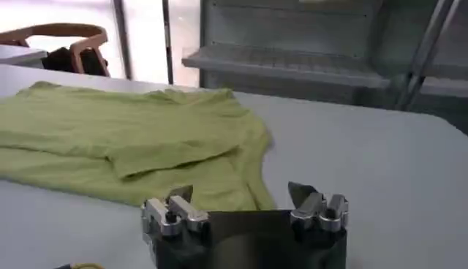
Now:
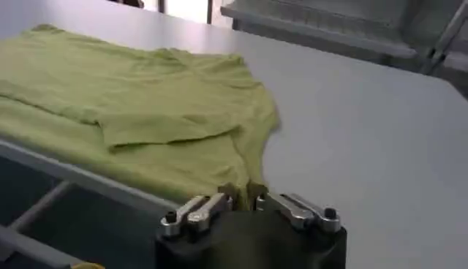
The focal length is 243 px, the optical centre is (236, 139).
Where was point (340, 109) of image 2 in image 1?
[328, 187]
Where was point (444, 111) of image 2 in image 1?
[459, 163]
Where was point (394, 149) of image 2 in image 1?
[422, 253]
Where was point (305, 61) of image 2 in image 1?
[274, 117]
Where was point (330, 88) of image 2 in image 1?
[309, 152]
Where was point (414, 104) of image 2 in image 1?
[418, 159]
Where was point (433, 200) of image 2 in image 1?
out of view
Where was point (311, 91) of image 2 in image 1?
[286, 162]
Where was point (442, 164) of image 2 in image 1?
out of view
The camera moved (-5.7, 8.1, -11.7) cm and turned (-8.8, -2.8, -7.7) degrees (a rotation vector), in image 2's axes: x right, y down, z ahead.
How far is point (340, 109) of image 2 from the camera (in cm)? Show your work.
In image 1: (328, 187)
Lens distortion: small
Without the rotation = (328, 187) rotated by (8.8, 2.8, 7.7) degrees = (335, 162)
Shift in y = 162 − 109 = 53 px
Pixels from centre = 162 − 139 = 23 px
Depth = (focal length × move down − pixels from centre × move ahead) ÷ shift = (243 × 8.1 − 23 × (-11.7)) ÷ 53 = (1968.3 − (-269.1)) ÷ 53 = 2237.4 ÷ 53 = 42.2 cm
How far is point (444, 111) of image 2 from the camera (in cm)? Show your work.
In image 1: (459, 163)
Lens distortion: small
Without the rotation = (459, 163) rotated by (8.8, 2.8, 7.7) degrees = (476, 157)
Shift in y = 157 − 111 = 46 px
Pixels from centre = 157 − 139 = 18 px
Depth = (focal length × move down − pixels from centre × move ahead) ÷ shift = (243 × 8.1 − 18 × (-11.7)) ÷ 46 = (1968.3 − (-210.6)) ÷ 46 = 2178.9 ÷ 46 = 47.4 cm
